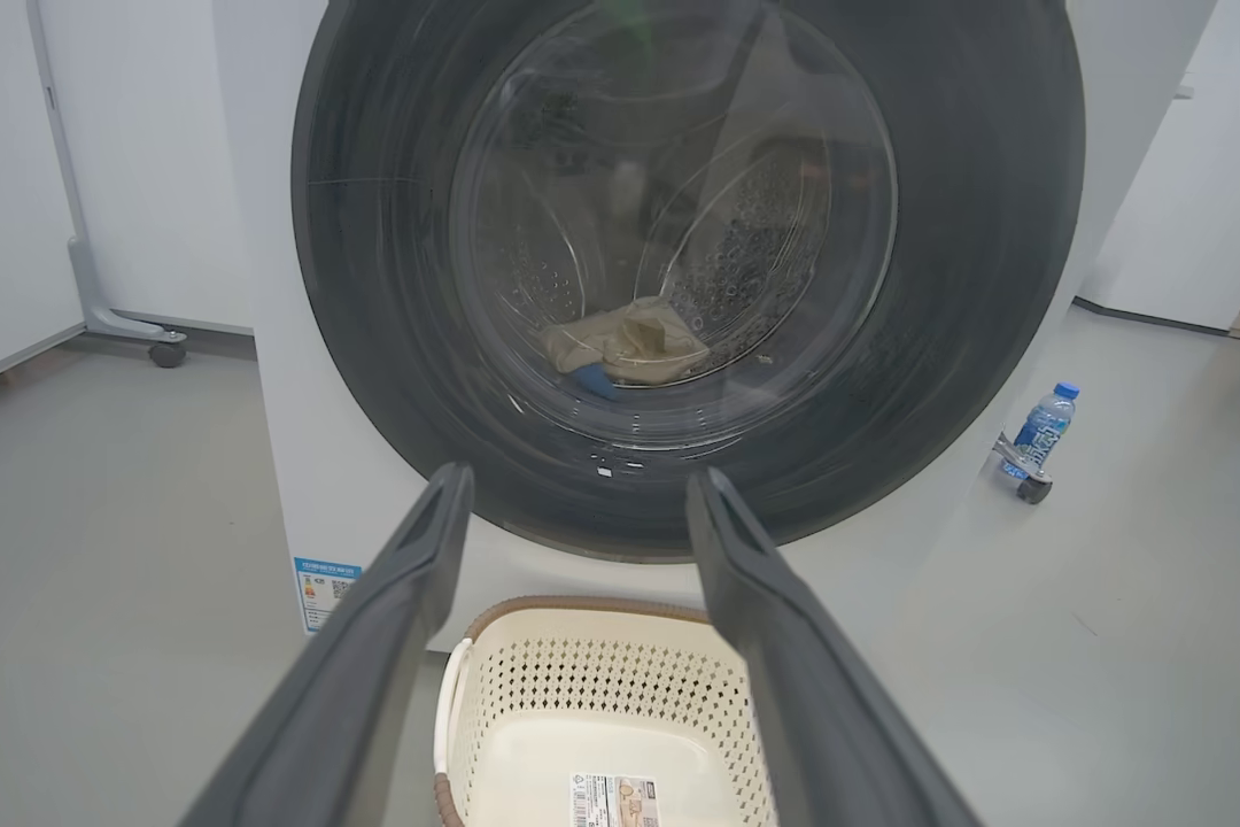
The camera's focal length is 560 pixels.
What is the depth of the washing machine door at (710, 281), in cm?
34.4
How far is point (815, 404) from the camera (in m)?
0.404
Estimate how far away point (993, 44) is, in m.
0.282
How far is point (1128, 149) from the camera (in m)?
0.327
